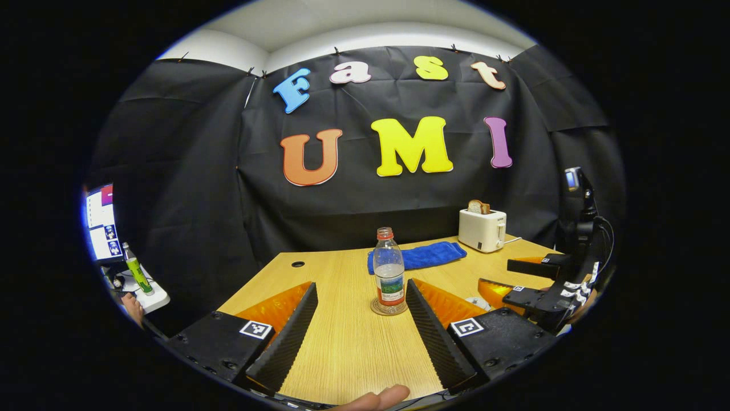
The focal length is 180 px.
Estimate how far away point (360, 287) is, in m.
0.45
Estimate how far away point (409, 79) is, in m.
0.68
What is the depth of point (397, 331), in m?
0.27
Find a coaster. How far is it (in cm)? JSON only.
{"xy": [389, 312], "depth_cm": 32.6}
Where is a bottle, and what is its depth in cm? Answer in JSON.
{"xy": [389, 279], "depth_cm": 32.2}
